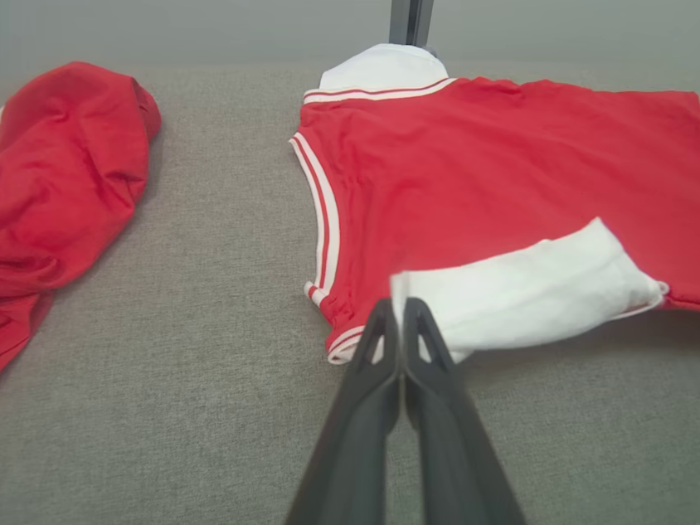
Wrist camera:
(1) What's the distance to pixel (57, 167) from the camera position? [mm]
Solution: 298mm
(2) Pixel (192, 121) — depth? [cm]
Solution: 37.8cm
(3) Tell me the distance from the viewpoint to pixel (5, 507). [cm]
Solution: 21.2cm
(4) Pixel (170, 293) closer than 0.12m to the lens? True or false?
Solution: False
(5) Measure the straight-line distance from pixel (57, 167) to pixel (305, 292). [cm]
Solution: 18.8cm
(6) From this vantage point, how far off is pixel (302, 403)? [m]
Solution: 0.234m
